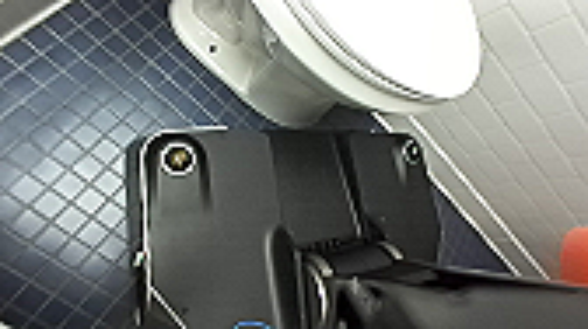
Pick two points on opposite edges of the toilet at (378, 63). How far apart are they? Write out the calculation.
True span ≈ 63.8 cm
Edge pixels: (204, 63), (477, 63)
Apparent span = 477 - 204 = 273 px
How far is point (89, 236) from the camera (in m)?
0.666
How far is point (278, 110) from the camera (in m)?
0.851
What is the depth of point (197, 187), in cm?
51.1
